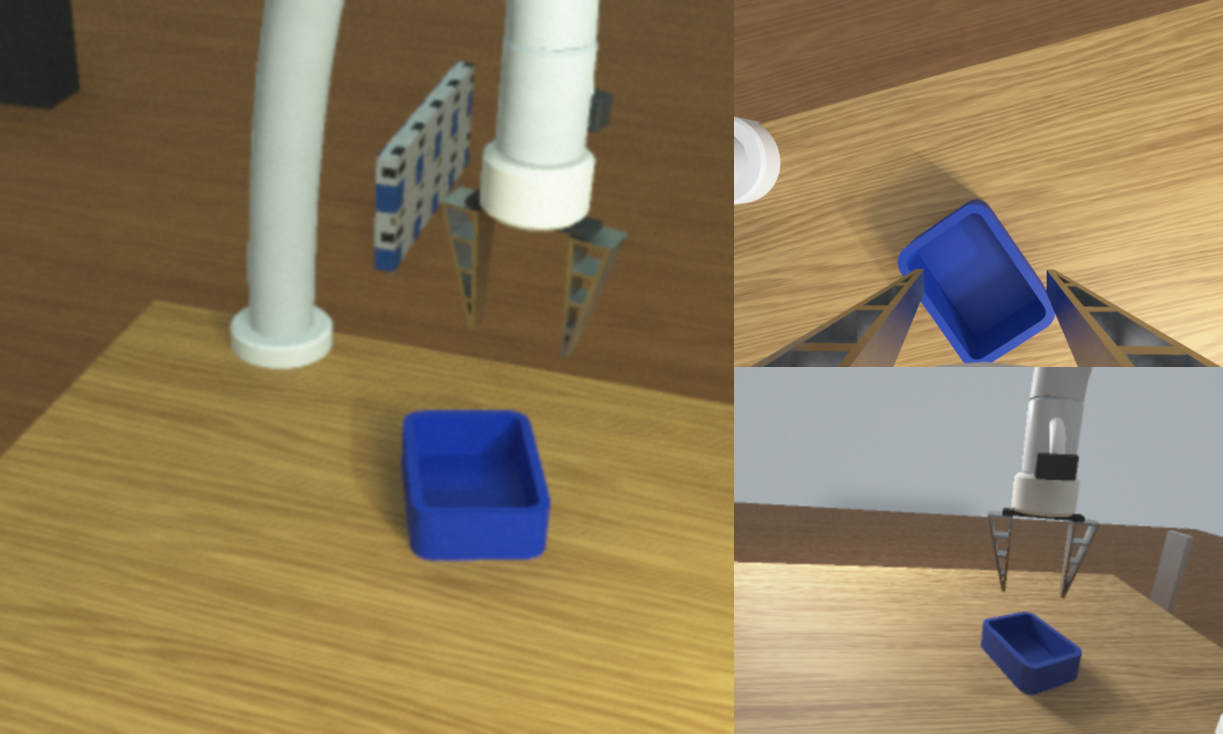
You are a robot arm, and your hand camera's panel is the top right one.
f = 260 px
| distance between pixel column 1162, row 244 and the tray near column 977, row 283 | 7.5 inches |
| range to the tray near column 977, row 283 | 10.5 inches |
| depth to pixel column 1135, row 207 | 10.2 inches |
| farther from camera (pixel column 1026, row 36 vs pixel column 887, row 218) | pixel column 1026, row 36 |
